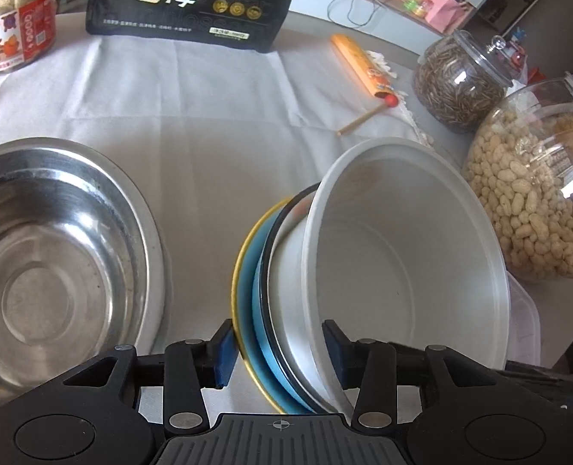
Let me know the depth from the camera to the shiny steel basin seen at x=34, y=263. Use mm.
It's 164 mm away.
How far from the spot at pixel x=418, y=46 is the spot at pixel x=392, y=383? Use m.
My estimate is 2.247 m.
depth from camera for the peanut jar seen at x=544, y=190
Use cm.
Looks like 28.1 cm.
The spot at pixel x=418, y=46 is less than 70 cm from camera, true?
no
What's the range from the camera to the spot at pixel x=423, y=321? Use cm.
Looks like 18.2 cm.
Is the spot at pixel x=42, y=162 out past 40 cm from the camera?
no
